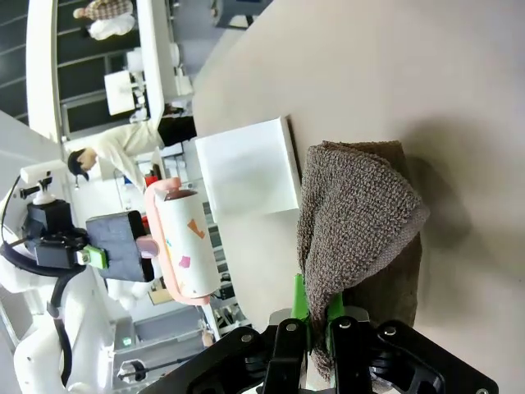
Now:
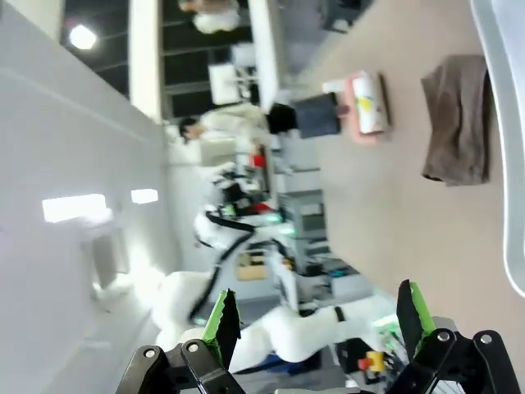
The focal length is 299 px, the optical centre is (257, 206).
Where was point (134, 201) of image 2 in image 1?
hidden
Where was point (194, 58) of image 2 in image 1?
[91, 67]
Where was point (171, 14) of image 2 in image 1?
[66, 22]
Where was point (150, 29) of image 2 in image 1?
[45, 40]
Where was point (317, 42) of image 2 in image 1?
[213, 40]
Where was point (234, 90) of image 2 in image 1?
[130, 98]
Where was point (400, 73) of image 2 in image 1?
[328, 126]
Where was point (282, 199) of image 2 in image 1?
hidden
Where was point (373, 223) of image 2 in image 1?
hidden
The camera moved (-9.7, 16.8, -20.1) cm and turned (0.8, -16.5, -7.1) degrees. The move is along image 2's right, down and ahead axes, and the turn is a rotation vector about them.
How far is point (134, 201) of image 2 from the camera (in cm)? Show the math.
Same point in image 1: hidden, so can't triangulate
Depth by eye ≈ 390.1 cm
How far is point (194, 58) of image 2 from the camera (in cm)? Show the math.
Same point in image 1: (91, 67)
Lens distortion: too large to triangulate
Depth by eye ≈ 593.0 cm
